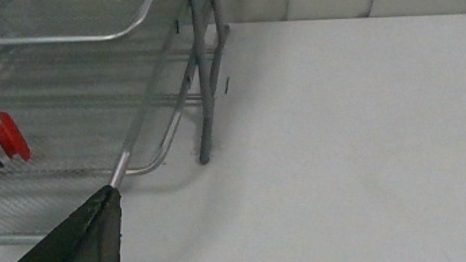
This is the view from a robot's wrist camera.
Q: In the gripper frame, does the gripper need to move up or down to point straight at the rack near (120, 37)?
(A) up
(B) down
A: B
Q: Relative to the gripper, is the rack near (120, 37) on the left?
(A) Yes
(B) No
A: A
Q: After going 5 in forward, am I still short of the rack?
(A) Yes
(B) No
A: A
